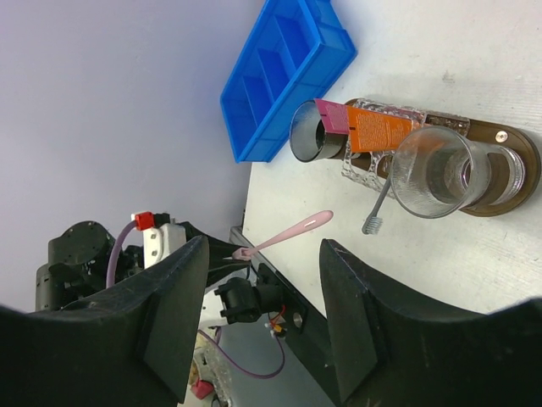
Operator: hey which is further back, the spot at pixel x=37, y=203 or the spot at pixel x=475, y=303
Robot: spot at pixel x=37, y=203
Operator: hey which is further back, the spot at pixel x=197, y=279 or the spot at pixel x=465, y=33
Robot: spot at pixel x=465, y=33
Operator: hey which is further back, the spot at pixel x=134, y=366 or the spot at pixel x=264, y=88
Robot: spot at pixel x=264, y=88
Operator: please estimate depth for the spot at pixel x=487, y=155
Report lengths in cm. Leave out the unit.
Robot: 29.1
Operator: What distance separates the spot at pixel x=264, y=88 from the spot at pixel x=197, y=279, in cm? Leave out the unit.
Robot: 71.2
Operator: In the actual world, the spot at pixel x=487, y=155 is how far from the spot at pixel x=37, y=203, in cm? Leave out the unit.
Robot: 82.5
